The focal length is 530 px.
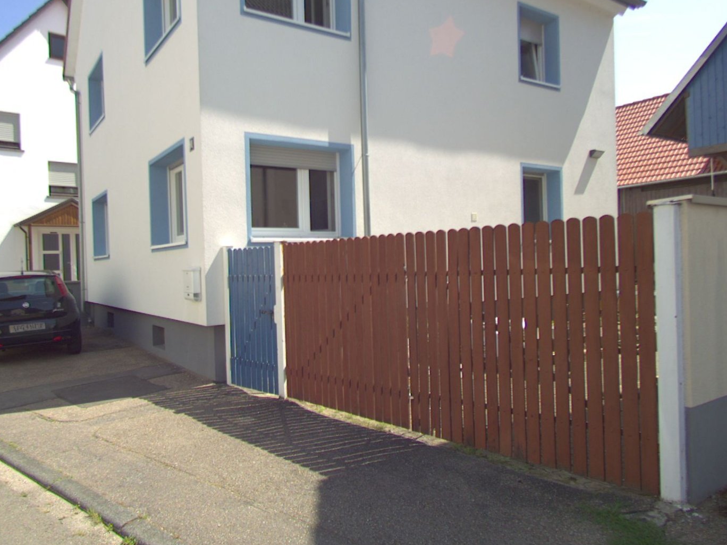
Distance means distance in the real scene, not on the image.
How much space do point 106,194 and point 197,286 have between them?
5.45m

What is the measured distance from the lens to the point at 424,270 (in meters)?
4.32

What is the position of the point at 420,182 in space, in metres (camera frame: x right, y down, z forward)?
(0.87, -1.36, 8.42)

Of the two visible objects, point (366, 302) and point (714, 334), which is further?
point (366, 302)

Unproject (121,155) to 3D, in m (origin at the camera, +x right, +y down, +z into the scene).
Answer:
(-4.37, -2.06, 9.17)

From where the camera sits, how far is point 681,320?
316 centimetres

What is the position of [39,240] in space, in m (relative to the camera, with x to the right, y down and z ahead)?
(-10.25, -0.97, 15.76)

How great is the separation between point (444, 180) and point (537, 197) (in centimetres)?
310

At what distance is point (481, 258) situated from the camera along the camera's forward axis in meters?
3.98

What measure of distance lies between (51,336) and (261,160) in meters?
4.46

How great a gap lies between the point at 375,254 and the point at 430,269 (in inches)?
23.1

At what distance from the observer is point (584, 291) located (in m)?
3.52

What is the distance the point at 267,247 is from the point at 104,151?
6.58m

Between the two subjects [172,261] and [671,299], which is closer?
[671,299]

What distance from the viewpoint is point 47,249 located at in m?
15.9

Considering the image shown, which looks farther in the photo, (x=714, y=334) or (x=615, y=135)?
(x=615, y=135)

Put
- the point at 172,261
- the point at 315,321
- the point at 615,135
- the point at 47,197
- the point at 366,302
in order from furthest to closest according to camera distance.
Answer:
1. the point at 47,197
2. the point at 615,135
3. the point at 172,261
4. the point at 315,321
5. the point at 366,302

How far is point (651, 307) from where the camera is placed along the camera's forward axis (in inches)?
129

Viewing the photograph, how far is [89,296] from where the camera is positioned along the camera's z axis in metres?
12.2

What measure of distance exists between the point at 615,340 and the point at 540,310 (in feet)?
1.55

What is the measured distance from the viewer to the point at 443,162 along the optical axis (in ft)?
28.6

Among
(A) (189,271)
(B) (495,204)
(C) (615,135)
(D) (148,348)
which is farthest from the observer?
(C) (615,135)

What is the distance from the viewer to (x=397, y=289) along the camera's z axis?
175 inches
